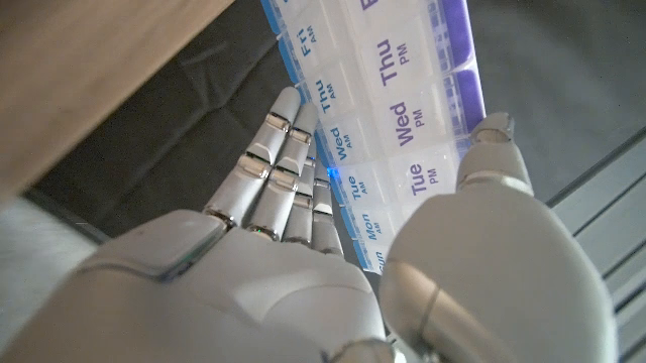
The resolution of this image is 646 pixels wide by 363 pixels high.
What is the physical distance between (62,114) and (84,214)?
23.7cm

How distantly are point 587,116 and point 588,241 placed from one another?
1.236 feet

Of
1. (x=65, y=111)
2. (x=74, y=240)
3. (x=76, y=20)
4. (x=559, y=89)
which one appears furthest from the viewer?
(x=559, y=89)

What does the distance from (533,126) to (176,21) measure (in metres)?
0.791

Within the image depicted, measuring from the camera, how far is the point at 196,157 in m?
0.459

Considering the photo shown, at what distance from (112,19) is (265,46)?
0.225m

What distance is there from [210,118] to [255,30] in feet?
0.574

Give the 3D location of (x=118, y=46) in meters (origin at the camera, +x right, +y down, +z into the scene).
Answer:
(-0.269, -0.170, 0.289)

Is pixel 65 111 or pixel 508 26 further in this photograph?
pixel 508 26

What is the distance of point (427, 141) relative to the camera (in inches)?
4.60

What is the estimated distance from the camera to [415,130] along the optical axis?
0.118 metres

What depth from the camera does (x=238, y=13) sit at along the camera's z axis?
1.322 ft

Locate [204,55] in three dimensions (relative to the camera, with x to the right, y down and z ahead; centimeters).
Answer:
(-22.5, -22.7, 41.2)

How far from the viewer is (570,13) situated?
0.508 meters

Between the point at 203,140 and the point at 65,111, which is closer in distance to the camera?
the point at 65,111

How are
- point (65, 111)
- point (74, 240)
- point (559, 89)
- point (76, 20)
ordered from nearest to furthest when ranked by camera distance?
point (76, 20)
point (65, 111)
point (74, 240)
point (559, 89)

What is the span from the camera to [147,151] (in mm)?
441

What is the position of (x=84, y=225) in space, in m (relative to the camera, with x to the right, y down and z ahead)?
(-0.500, 0.068, 0.462)

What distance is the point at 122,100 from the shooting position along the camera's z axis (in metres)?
0.390

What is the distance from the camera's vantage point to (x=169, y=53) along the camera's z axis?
1.246ft

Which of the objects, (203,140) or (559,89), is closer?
(203,140)

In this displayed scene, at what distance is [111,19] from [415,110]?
34.7 cm

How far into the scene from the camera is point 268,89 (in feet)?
1.461
